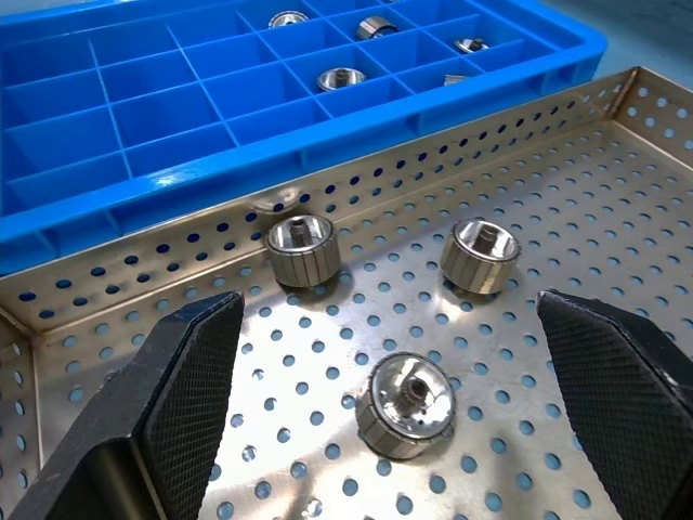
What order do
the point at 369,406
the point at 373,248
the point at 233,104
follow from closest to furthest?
1. the point at 369,406
2. the point at 373,248
3. the point at 233,104

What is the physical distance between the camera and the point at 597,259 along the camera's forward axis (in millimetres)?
233

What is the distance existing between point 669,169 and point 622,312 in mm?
273

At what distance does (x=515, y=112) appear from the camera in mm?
260

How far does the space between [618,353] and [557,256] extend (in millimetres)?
180

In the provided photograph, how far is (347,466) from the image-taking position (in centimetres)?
16.8

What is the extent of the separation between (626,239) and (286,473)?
22.3 cm

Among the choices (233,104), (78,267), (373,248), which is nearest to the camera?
(78,267)

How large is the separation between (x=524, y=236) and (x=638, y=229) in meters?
0.070

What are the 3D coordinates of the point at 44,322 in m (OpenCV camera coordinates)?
(-0.141, 0.029, 0.199)

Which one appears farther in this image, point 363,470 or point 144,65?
point 144,65

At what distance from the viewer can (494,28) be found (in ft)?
1.079

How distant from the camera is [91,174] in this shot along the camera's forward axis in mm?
227

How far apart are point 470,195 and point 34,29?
328 millimetres

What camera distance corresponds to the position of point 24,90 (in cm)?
27.1

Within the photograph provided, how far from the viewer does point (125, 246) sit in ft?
0.626

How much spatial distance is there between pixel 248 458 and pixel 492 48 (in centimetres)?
30.8

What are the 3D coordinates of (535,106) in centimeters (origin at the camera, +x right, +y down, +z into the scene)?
(12.2, -9.8, 26.5)

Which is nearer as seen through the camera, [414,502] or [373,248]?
[414,502]

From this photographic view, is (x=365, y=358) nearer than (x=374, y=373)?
No

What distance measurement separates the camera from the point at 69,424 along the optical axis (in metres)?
0.178

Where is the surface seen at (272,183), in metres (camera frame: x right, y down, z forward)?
(-0.035, -0.040, 0.215)

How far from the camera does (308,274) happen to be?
208 mm
